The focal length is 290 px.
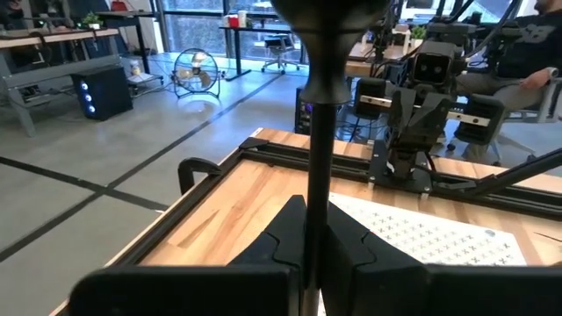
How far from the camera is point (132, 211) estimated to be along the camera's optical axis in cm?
193.0

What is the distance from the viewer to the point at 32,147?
8.863 ft

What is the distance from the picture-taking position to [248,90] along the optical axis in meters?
4.466

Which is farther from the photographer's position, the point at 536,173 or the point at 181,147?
the point at 181,147

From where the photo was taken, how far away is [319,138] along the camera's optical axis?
7.3 cm

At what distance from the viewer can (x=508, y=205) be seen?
56.9cm

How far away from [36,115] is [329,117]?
453.0cm

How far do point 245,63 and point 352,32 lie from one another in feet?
18.166

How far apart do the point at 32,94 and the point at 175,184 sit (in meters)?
2.316

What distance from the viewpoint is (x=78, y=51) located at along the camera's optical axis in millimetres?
3228

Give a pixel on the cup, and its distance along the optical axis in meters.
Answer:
[329, 31], 0.062 meters

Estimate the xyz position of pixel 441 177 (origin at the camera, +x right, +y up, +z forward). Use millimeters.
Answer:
(351, -35, 626)

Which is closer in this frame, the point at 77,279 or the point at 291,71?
the point at 77,279

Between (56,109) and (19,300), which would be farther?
(56,109)

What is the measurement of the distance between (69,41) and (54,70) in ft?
1.305

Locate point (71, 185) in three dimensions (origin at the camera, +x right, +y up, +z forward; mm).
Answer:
(-1640, -185, 2187)

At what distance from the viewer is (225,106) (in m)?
3.854

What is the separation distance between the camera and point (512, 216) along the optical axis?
557 millimetres
